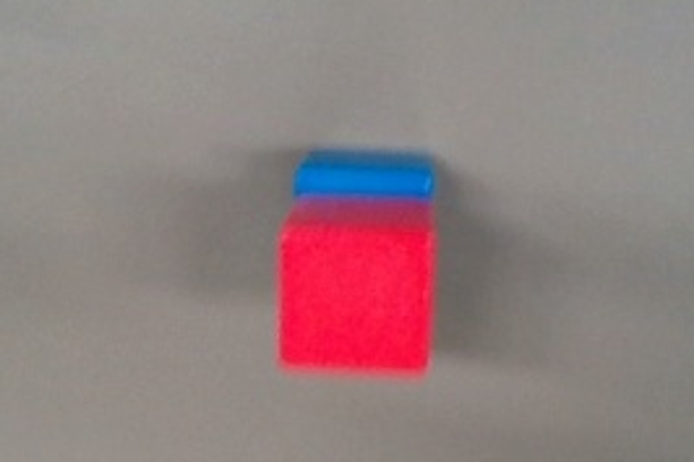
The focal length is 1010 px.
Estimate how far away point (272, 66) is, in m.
0.397
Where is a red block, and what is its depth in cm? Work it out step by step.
Position in the image: (358, 291)
Edge pixels: (280, 284), (434, 284)
Size in pixels = 434 - 280 = 154 px
Real size ≈ 4.9 cm
Depth = focal length * real size / size in pixels = 1010 * 4.9 / 154 = 32.1 cm
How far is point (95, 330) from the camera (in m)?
0.442
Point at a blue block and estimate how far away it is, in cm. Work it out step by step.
Position in the image: (363, 173)
Edge pixels: (296, 174), (434, 177)
Size in pixels = sqrt((434 - 296)^2 + (177 - 174)^2) = 138 px
Real size ≈ 5.0 cm
Depth = focal length * real size / size in pixels = 1010 * 5.0 / 138 = 36.6 cm
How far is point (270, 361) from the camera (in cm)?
43.7
